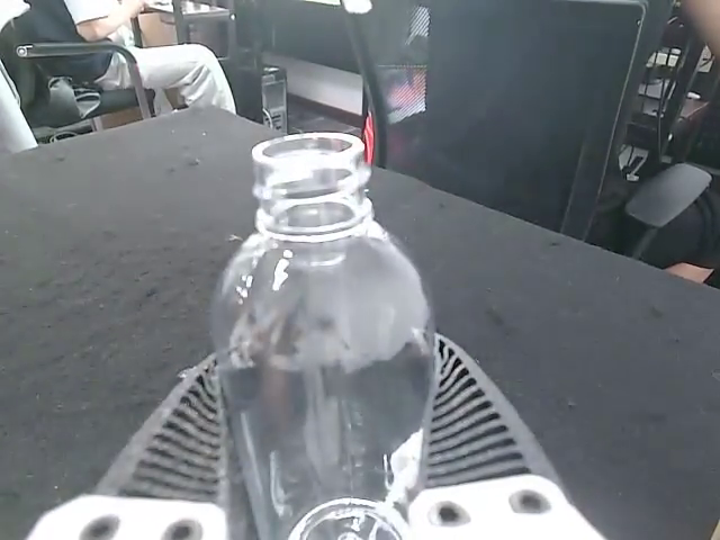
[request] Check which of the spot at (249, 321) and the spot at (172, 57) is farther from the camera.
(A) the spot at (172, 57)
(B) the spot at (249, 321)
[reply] (A)
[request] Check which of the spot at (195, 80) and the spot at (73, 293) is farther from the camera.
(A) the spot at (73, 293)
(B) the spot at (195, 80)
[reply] (B)
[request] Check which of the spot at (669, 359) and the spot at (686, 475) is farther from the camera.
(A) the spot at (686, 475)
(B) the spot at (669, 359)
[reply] (B)
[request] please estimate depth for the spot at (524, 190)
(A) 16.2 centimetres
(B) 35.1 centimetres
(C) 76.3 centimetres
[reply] (C)
